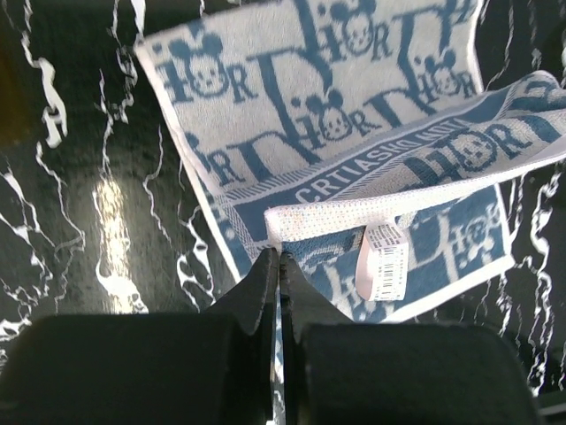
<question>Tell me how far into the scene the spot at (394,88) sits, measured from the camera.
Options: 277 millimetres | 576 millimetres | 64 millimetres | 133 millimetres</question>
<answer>277 millimetres</answer>
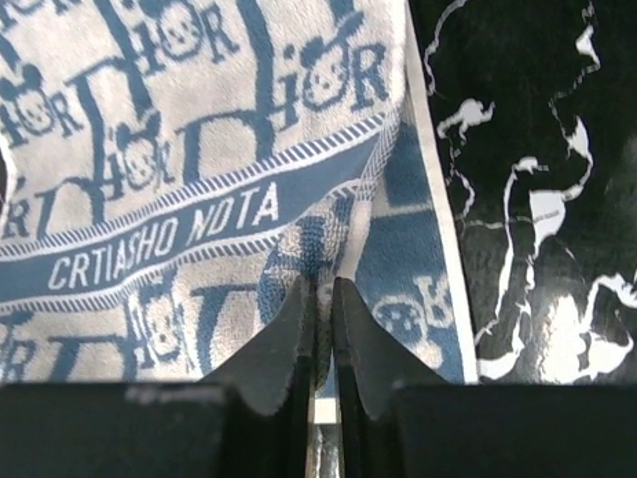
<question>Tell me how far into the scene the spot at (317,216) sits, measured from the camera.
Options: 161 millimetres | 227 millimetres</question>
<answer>161 millimetres</answer>
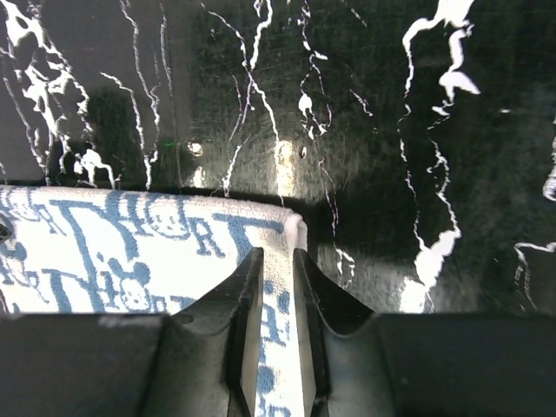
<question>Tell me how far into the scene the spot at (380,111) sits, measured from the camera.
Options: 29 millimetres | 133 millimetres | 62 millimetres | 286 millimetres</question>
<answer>133 millimetres</answer>
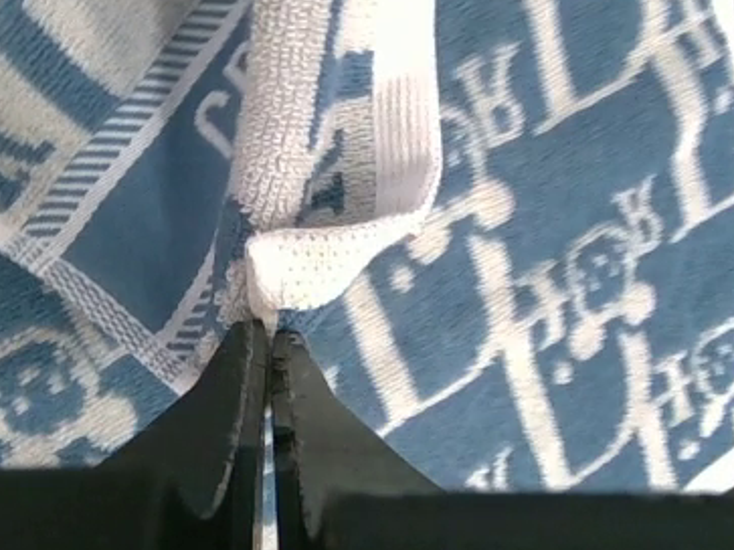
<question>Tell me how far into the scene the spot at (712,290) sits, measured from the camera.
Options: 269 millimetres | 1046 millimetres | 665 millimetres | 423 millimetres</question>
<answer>269 millimetres</answer>
